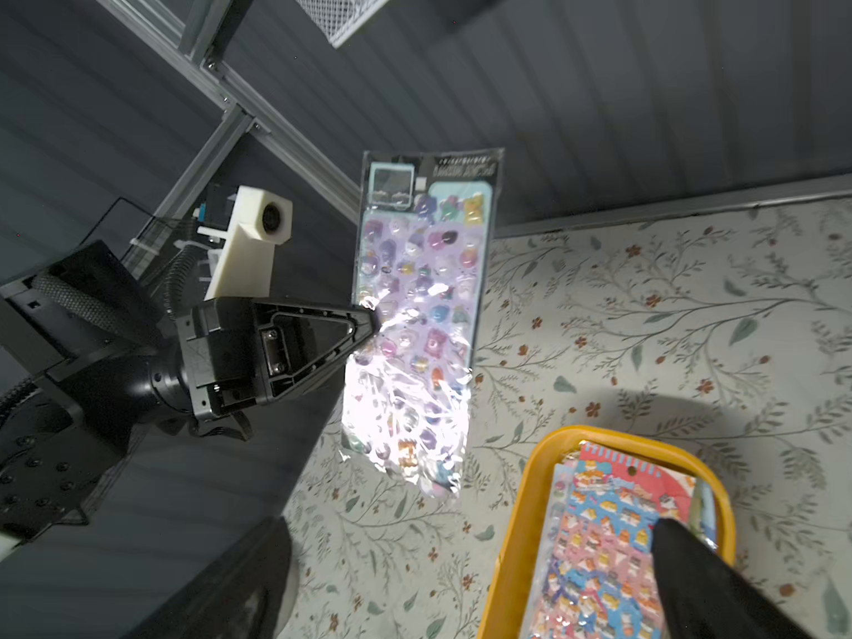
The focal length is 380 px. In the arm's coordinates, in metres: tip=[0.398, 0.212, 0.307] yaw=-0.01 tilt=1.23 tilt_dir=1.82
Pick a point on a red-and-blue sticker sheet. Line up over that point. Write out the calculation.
Red-and-blue sticker sheet: at (608, 553)
Spot straight below the gripper: (702, 618)
Error right in the picture: about -0.047 m
Error up in the picture: about 0.038 m
Picture right, in the arm's axes = (cos(yaw), sin(yaw)) = (cos(-0.01), sin(-0.01)) = (1.000, -0.010)
Picture up, in the arm's axes = (-sin(yaw), cos(yaw)) = (0.010, 1.000)
Move = error right * picture right + error up * picture up = -0.047 * (1.000, -0.010) + 0.038 * (0.010, 1.000) = (-0.047, 0.038) m
Goal = tip + move = (0.398, 0.212) + (-0.047, 0.038) = (0.351, 0.250) m
Distance to move = sqrt((-0.047)^2 + 0.038^2) = 0.060 m
Lined up to begin with (within 0.02 m)? 0.060 >= 0.02, so no
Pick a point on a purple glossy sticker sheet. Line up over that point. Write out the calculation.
Purple glossy sticker sheet: at (417, 322)
Spot straight below the gripper: (702, 618)
Error right in the picture: about -0.070 m
Error up in the picture: about 0.125 m
Picture right, in the arm's axes = (cos(yaw), sin(yaw)) = (cos(-0.01), sin(-0.01)) = (1.000, -0.010)
Picture up, in the arm's axes = (-sin(yaw), cos(yaw)) = (0.010, 1.000)
Move = error right * picture right + error up * picture up = -0.070 * (1.000, -0.010) + 0.125 * (0.010, 1.000) = (-0.069, 0.126) m
Goal = tip + move = (0.398, 0.212) + (-0.069, 0.126) = (0.329, 0.338) m
Distance to move = sqrt((-0.069)^2 + 0.126^2) = 0.144 m
Lined up to begin with (within 0.02 m)? 0.144 >= 0.02, so no
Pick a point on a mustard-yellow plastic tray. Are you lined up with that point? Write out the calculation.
Mustard-yellow plastic tray: at (518, 521)
Spot straight below the gripper: (702, 618)
Error right in the picture: about -0.117 m
Error up in the picture: about 0.065 m
Picture right, in the arm's axes = (cos(yaw), sin(yaw)) = (cos(-0.01), sin(-0.01)) = (1.000, -0.010)
Picture up, in the arm's axes = (-sin(yaw), cos(yaw)) = (0.010, 1.000)
Move = error right * picture right + error up * picture up = -0.117 * (1.000, -0.010) + 0.065 * (0.010, 1.000) = (-0.116, 0.066) m
Goal = tip + move = (0.398, 0.212) + (-0.116, 0.066) = (0.282, 0.278) m
Distance to move = sqrt((-0.116)^2 + 0.066^2) = 0.133 m
Lined up (within 0.02 m)? 0.133 >= 0.02, so no
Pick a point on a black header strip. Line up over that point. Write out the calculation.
Black header strip: at (463, 169)
Spot straight below the gripper: (702, 618)
Error right in the picture: about -0.011 m
Error up in the picture: about 0.179 m
Picture right, in the arm's axes = (cos(yaw), sin(yaw)) = (cos(-0.01), sin(-0.01)) = (1.000, -0.010)
Picture up, in the arm's axes = (-sin(yaw), cos(yaw)) = (0.010, 1.000)
Move = error right * picture right + error up * picture up = -0.011 * (1.000, -0.010) + 0.179 * (0.010, 1.000) = (-0.009, 0.179) m
Goal = tip + move = (0.398, 0.212) + (-0.009, 0.179) = (0.389, 0.391) m
Distance to move = sqrt((-0.009)^2 + 0.179^2) = 0.179 m
Lined up to begin with (within 0.02 m)? 0.179 >= 0.02, so no
